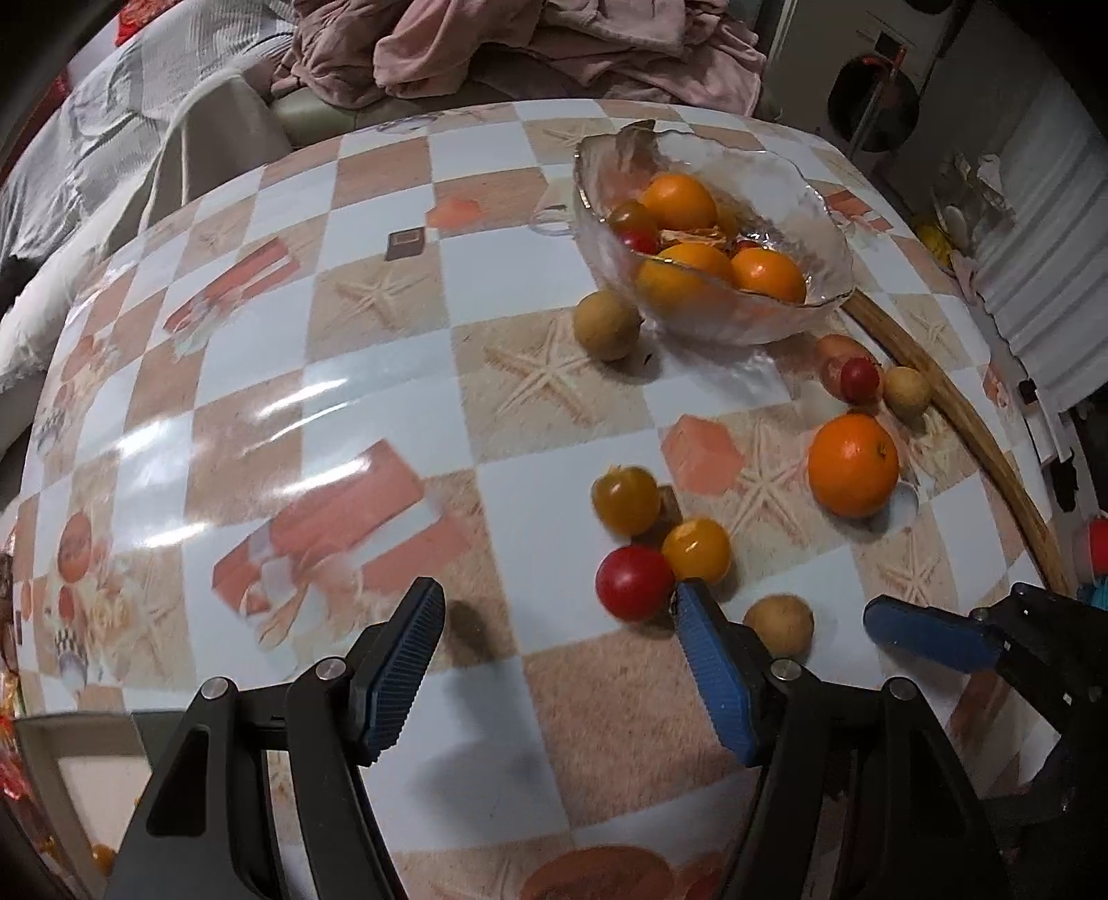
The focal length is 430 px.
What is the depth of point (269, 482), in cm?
13.5
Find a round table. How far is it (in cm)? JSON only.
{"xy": [388, 388], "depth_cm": 15.1}
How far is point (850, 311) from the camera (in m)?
0.178
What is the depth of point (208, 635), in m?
0.113
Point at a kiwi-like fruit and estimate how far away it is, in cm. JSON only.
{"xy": [606, 326], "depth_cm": 14.2}
